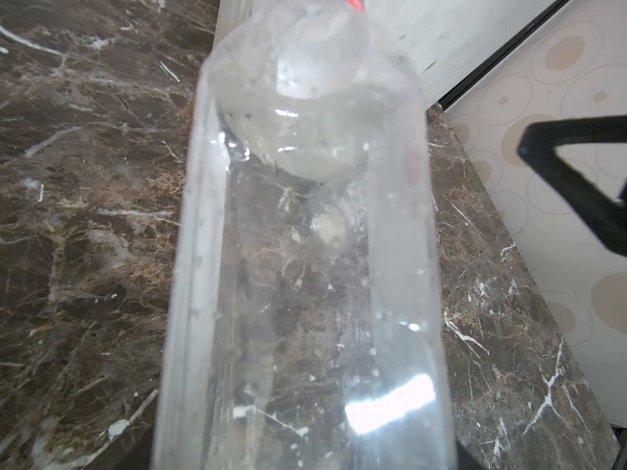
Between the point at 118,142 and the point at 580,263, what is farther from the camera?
the point at 580,263

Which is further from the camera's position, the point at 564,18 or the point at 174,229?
the point at 564,18

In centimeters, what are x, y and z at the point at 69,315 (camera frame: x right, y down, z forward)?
(-14.4, 4.5, 14.5)

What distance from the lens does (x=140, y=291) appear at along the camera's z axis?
0.169 m

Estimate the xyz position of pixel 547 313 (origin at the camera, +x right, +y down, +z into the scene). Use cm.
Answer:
(42.2, 13.2, 50.9)

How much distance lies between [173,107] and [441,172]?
465mm

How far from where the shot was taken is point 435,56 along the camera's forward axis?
0.610 feet

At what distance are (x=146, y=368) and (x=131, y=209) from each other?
0.345 ft

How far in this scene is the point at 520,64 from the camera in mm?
624

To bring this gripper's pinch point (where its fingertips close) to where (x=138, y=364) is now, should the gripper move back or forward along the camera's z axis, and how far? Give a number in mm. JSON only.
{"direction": "forward", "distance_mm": 60}

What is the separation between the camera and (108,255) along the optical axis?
167mm

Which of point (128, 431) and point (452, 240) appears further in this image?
point (452, 240)

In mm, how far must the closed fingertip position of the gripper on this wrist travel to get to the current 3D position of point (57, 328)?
146

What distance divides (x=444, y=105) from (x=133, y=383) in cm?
85.4

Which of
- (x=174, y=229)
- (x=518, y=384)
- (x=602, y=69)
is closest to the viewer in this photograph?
(x=174, y=229)

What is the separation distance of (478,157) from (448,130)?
0.121 metres

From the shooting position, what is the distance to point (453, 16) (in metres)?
0.164

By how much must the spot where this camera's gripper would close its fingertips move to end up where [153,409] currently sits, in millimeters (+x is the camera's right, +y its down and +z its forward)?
(-88, 46, 56)

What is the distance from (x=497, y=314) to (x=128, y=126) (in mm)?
511

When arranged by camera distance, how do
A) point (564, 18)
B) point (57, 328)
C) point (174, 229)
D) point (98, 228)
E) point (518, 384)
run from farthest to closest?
1. point (564, 18)
2. point (518, 384)
3. point (174, 229)
4. point (98, 228)
5. point (57, 328)

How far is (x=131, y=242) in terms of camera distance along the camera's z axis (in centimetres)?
17.8

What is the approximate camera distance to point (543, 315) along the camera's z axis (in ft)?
1.629

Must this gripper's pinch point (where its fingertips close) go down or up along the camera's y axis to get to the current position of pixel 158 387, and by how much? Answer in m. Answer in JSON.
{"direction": "down", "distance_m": 0.037}

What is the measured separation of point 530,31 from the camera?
60.2 cm

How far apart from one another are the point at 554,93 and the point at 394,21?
625 millimetres

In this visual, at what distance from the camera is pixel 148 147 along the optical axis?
214 mm

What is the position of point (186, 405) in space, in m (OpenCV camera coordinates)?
(-0.078, 0.097, 0.156)
